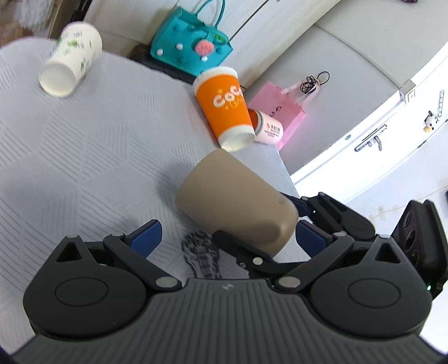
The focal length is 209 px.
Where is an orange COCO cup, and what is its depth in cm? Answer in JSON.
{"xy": [224, 106], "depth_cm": 32.2}
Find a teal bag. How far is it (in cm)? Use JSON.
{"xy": [193, 48], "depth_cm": 70.7}
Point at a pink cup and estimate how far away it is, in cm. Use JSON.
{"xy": [269, 127], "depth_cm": 41.1}
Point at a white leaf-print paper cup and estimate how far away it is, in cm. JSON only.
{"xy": [70, 64], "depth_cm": 15.3}
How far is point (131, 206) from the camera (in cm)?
18.3
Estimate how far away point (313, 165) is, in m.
0.956
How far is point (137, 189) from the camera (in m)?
0.198
